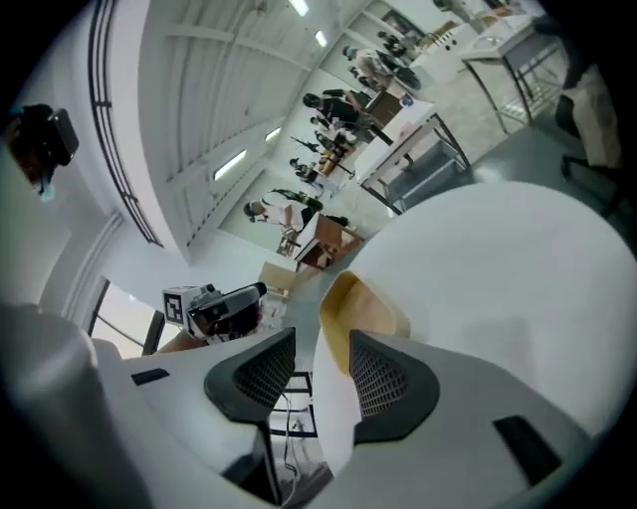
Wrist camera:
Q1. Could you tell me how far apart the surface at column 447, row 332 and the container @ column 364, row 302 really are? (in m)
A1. That's roughly 0.140 m.

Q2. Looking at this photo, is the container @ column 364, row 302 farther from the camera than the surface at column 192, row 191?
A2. No

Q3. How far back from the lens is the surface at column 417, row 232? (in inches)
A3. 8.6 in.

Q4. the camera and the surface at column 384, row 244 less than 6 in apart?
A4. No

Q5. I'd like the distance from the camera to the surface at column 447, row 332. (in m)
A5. Its depth is about 0.130 m.

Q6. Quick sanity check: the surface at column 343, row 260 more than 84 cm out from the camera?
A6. Yes

